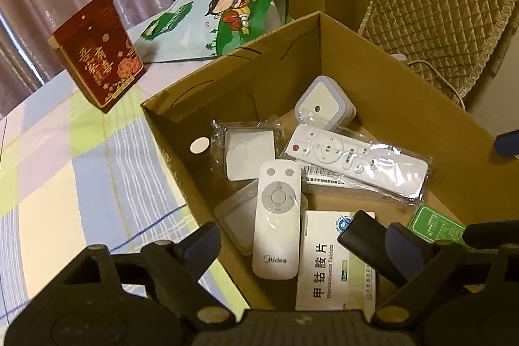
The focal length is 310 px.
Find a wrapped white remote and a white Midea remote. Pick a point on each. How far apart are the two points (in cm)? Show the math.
Wrapped white remote: at (352, 157), depth ≈ 30.4 cm
White Midea remote: at (276, 219), depth ≈ 27.3 cm
Gap in the image plane ≈ 9.2 cm
Depth gap = 30.4 - 27.3 = 3.1 cm
Straight-line distance = √(gap in the image plane² + depth gap²) = √(9.2² + 3.1²) = 9.7 cm
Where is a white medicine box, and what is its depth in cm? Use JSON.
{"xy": [332, 268], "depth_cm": 26.3}
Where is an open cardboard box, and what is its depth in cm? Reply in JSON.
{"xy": [393, 87], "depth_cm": 28.3}
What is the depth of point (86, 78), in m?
0.361
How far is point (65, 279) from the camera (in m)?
0.063
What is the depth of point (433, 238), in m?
0.240
